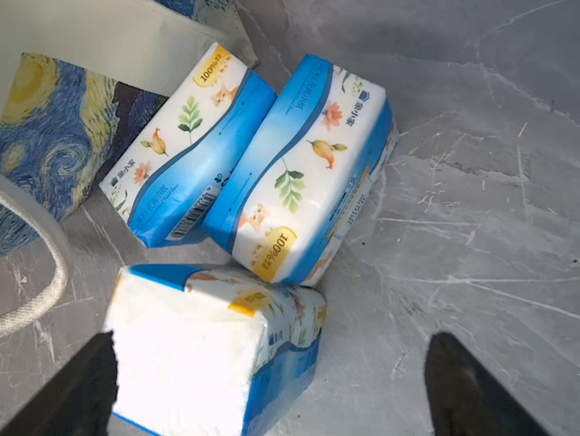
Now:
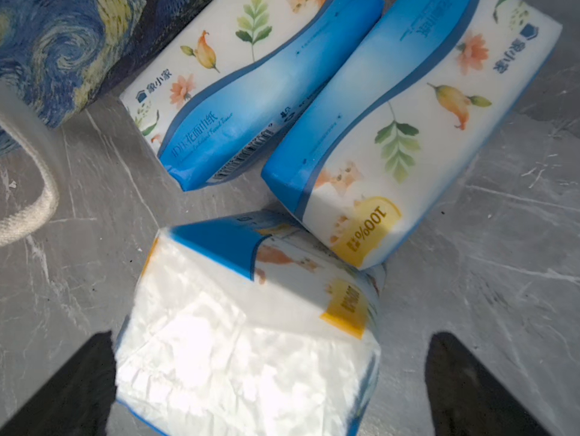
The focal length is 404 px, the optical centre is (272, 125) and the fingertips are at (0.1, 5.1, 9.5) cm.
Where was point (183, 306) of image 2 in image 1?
[137, 318]
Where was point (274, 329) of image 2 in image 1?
[197, 322]
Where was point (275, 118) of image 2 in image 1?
[211, 183]
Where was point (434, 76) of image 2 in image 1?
[310, 135]
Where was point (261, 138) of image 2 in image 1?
[204, 200]
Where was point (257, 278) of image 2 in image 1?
[186, 289]
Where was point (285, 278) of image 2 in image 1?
[207, 287]
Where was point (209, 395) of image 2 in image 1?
[158, 382]
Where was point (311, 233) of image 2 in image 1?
[245, 267]
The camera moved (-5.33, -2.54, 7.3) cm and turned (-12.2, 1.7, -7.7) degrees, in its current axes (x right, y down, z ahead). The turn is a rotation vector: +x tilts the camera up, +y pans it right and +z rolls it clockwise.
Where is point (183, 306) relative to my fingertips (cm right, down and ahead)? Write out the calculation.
In image 1: (137, 318)
Lens distortion: small
Without the rotation = (137, 318) rotated by (12.2, -1.7, 7.7) degrees = (116, 204)
Shift in y = 204 − 306 = -102 px
Pixels from centre = 204 − 125 = 79 px
Depth = (focal length × move down − pixels from centre × move ahead) / shift = (404 × (-2.54) − 79 × 7.3) / (-102) = (-1026.16 − 576.7) / (-102) = -1602.86 / (-102) = 15.7 cm
Right of the camera ≈ -3.5 cm
Down from the camera ≈ 6.6 cm
Offset = (right, down, depth) − fingertips = (-3.5, 6.6, 15.7) − (0.1, 5.1, 9.5) = (-3.6, 1.5, 6.2) cm
Between the fingers? no
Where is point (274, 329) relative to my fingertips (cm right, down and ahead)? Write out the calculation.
In image 1: (197, 322)
Lens distortion: small
Without the rotation = (197, 322) rotated by (12.2, -1.7, 7.7) degrees = (172, 214)
Shift in y = 214 − 329 = -115 px
Pixels from centre = 214 − 125 = 89 px
Depth = (focal length × move down − pixels from centre × move ahead) / shift = (404 × (-2.54) − 89 × 7.3) / (-115) = (-1026.16 − 649.7) / (-115) = -1675.86 / (-115) = 14.6 cm
Right of the camera ≈ 0.1 cm
Down from the camera ≈ 6.8 cm
Offset = (right, down, depth) − fingertips = (0.1, 6.8, 14.6) − (0.1, 5.1, 9.5) = (0.0, 1.7, 5.1) cm
Between the fingers? no
